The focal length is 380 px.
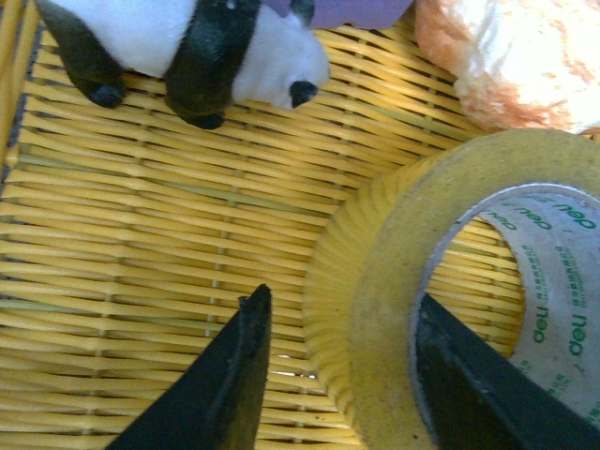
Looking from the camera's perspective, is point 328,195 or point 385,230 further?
point 328,195

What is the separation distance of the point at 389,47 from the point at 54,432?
0.566 ft

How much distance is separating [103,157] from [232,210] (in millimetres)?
44

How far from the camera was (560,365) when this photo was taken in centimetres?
12.8

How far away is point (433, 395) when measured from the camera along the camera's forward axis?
8.4 centimetres

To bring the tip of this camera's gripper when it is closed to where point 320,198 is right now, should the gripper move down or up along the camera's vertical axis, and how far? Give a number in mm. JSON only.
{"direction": "up", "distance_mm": 30}

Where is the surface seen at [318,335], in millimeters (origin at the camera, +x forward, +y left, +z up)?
(111, -5, -31)

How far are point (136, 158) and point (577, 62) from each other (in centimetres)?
13.2

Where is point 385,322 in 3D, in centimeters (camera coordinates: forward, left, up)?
(8.4, -1.9, -2.1)

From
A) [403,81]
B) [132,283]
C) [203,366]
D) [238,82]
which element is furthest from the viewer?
[403,81]

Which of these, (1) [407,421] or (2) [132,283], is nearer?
(1) [407,421]

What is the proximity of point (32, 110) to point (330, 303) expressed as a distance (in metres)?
0.107

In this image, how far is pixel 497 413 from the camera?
6.1 cm

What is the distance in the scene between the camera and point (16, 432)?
108mm

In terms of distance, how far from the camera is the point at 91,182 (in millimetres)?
118

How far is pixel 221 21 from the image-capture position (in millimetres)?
86

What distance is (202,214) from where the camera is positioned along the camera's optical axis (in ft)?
0.416

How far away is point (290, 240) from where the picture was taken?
13.3 cm

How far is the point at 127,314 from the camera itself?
117 millimetres

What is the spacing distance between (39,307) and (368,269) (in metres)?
0.099

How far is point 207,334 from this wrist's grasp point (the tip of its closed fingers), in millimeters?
49

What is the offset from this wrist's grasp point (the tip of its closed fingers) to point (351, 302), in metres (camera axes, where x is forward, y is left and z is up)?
(-0.017, -0.001, 0.002)

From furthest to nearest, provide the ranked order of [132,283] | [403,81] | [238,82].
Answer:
[403,81]
[132,283]
[238,82]

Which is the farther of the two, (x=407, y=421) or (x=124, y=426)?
(x=124, y=426)

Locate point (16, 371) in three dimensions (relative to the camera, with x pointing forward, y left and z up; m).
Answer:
(0.108, 0.083, -0.041)

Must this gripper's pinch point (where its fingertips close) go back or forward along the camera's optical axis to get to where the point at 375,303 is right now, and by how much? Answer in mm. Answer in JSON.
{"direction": "back", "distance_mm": 18}

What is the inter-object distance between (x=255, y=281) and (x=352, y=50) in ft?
0.303
